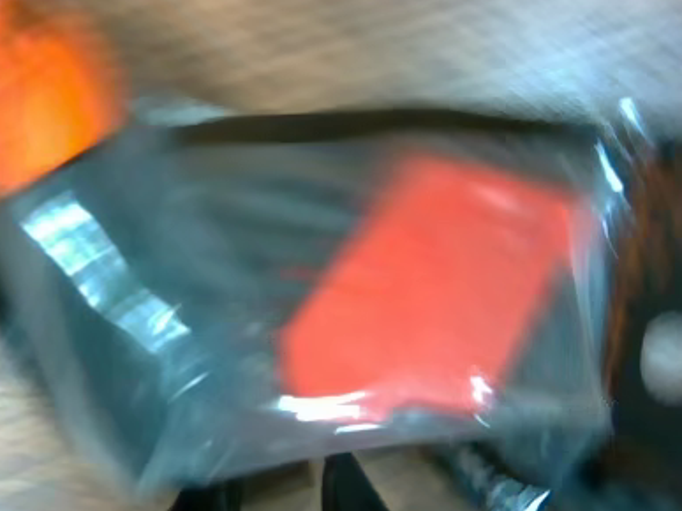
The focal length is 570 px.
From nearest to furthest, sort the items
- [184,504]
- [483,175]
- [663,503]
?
[184,504]
[483,175]
[663,503]

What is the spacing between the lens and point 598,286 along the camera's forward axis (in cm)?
10.6

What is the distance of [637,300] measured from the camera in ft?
0.36

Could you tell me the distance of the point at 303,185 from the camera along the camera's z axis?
87mm

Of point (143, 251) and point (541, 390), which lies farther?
point (541, 390)

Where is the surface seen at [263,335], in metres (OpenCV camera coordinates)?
(-0.012, 0.012, 0.085)

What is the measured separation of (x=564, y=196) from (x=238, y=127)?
0.185 ft

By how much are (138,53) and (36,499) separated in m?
0.07

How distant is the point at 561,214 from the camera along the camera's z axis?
10.1 centimetres

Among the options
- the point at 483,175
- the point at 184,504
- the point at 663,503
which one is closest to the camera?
the point at 184,504

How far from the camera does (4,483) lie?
0.271 feet

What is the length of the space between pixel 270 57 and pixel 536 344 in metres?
0.06

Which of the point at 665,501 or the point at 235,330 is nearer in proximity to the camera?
the point at 235,330

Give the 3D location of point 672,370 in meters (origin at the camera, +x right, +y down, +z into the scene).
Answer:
(0.063, 0.022, 0.116)

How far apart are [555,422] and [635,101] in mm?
59

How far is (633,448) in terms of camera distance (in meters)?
0.12

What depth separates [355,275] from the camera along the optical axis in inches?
3.50

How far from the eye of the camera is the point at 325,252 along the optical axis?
0.288ft

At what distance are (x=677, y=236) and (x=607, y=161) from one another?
0.02 meters

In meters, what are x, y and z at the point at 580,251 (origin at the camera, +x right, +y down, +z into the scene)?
(0.041, -0.001, 0.103)

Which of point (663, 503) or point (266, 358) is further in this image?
point (663, 503)

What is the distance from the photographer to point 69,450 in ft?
0.28

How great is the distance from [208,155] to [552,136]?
5.9 cm
